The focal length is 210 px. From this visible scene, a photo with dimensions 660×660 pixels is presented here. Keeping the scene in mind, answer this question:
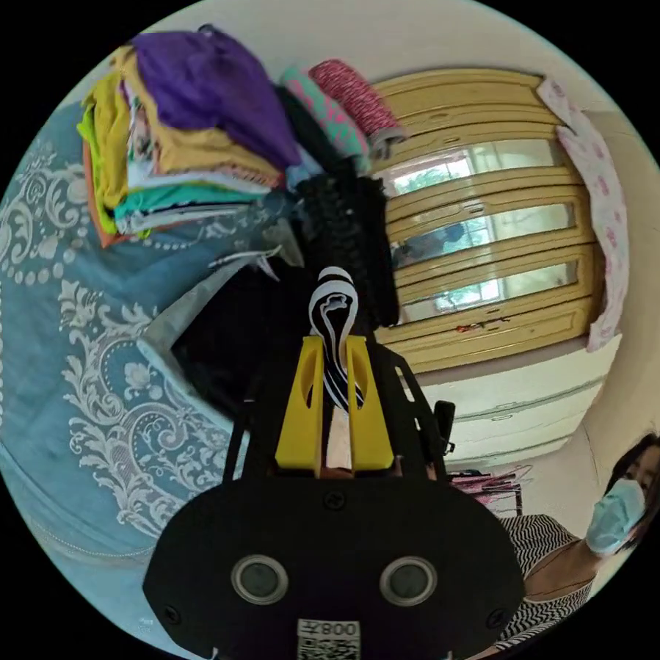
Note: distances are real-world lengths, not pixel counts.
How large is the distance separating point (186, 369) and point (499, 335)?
1.834 meters

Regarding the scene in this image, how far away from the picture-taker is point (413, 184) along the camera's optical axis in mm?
960

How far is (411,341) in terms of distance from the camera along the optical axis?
61.53 inches

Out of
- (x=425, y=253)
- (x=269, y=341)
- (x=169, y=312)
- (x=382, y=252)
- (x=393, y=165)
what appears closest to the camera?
(x=169, y=312)

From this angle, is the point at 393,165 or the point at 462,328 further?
the point at 462,328

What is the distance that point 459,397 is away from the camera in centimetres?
165.2

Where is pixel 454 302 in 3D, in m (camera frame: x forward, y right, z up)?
(1.292, 0.870, 0.202)

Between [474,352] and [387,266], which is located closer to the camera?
[387,266]

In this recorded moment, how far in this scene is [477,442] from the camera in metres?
2.033

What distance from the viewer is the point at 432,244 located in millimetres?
1130

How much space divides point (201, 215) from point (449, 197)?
1235 mm

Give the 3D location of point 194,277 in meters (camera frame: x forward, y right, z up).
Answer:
(0.340, -0.258, 0.104)

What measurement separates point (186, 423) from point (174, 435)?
0.030 meters

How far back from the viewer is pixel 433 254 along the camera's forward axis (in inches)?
45.87

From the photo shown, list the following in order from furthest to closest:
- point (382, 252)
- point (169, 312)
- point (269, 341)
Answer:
point (382, 252) > point (269, 341) > point (169, 312)

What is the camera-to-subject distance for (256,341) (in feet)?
1.038

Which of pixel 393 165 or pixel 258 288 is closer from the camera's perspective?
pixel 258 288

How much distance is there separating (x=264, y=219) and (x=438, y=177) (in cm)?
101.1

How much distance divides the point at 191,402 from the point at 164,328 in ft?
0.358

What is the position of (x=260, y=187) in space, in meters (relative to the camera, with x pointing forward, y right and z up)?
(0.374, -0.147, 0.307)

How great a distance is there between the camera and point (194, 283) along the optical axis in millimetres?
338

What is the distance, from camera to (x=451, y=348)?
1.494 m

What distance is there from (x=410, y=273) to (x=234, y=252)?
1.139m
